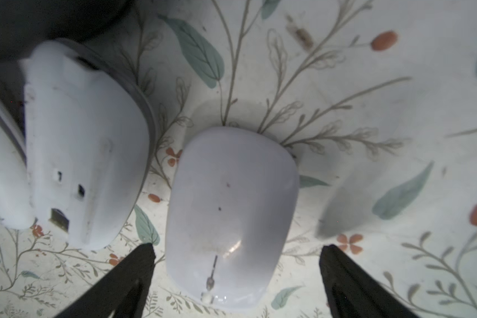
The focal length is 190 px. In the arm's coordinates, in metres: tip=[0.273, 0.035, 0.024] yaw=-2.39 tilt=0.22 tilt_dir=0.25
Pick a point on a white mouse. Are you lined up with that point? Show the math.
White mouse: at (231, 215)
Going straight down, the gripper lands at: (239, 254)
Offset right in the picture ≈ -0.004 m
Offset up in the picture ≈ 0.025 m
Picture right, in the arm's axes = (cos(yaw), sin(yaw)) = (cos(-2.39), sin(-2.39)) = (-0.731, -0.683)
Picture up, in the arm's axes = (-sin(yaw), cos(yaw)) = (0.683, -0.731)
Move = offset right × picture right + offset up × picture up = -0.004 × (-0.731, -0.683) + 0.025 × (0.683, -0.731) = (0.020, -0.016) m
Goal = tip + move = (0.273, 0.035) + (0.020, -0.016) = (0.293, 0.019) m
Length of the move = √(0.020² + (-0.016)²) = 0.026 m
Lined up (within 0.02 m)? 0.026 ≥ 0.02, so no
